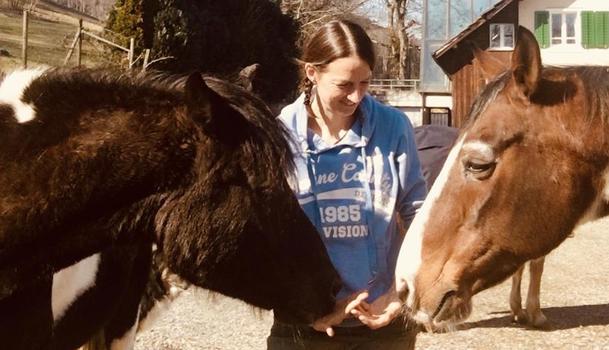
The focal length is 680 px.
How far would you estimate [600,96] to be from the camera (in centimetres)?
246

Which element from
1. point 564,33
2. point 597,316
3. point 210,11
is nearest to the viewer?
point 597,316

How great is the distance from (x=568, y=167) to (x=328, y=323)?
1052 millimetres

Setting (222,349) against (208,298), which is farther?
(222,349)

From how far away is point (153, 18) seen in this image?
17069 millimetres

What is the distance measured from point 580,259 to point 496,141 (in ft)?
30.5

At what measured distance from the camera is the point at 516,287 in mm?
6930

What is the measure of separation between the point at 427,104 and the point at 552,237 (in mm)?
29529

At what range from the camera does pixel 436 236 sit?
255 cm

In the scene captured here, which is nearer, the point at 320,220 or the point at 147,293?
the point at 320,220

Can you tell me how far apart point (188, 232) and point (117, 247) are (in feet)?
1.23

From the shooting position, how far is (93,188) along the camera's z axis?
2.29 m

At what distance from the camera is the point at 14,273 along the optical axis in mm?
2234

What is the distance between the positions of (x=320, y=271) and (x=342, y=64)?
77cm

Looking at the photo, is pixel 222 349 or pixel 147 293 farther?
pixel 222 349

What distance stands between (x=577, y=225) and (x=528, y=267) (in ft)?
19.8

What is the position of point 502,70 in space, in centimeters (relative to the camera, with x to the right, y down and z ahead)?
(85, -45, 289)

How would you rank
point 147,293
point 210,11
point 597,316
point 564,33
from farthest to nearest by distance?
point 564,33 > point 210,11 > point 597,316 > point 147,293

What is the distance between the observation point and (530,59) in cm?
244

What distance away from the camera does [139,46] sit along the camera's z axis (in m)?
16.4

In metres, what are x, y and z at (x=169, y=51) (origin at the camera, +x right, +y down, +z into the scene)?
(-3.49, -3.18, 17.40)

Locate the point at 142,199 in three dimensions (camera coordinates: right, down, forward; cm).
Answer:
(-57, 9, 236)

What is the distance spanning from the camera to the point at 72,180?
2264 mm
